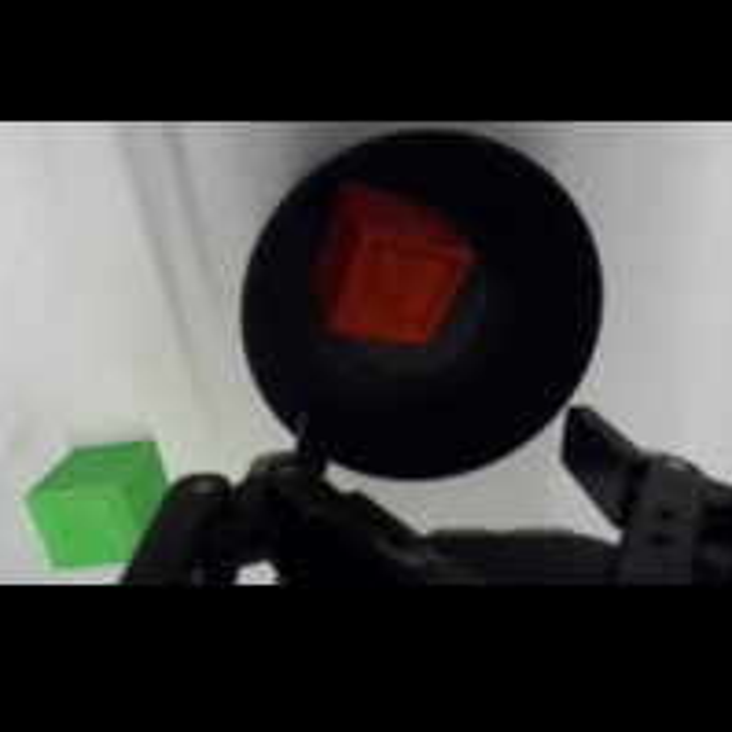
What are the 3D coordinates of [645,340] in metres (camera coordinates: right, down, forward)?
(0.181, -0.017, 0.286)

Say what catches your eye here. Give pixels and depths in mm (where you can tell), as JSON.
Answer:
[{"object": "red cube", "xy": [395, 274]}, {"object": "green cube", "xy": [93, 502], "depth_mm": 262}, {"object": "black bowl", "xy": [549, 373], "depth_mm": 239}]

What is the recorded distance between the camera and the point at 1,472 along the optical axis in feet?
1.013

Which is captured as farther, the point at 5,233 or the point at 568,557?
the point at 5,233

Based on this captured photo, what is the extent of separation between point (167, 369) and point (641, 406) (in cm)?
31.7

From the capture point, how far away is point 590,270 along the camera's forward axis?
20.8 centimetres

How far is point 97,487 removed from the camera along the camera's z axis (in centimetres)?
26.0

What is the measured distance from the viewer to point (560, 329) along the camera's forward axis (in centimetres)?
23.3

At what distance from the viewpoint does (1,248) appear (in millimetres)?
258

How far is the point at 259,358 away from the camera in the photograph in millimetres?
224

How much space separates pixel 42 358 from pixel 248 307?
0.541 ft

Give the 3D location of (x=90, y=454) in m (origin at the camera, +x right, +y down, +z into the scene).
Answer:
(-0.181, 0.058, 0.295)

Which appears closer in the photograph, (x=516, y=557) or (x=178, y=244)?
(x=516, y=557)

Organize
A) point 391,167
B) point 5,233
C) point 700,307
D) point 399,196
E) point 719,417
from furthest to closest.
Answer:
point 719,417
point 700,307
point 5,233
point 399,196
point 391,167

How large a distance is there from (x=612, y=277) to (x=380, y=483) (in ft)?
0.668

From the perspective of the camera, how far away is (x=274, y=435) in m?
0.304

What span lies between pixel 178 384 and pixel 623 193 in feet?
0.968

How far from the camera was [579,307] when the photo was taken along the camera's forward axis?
0.726 ft
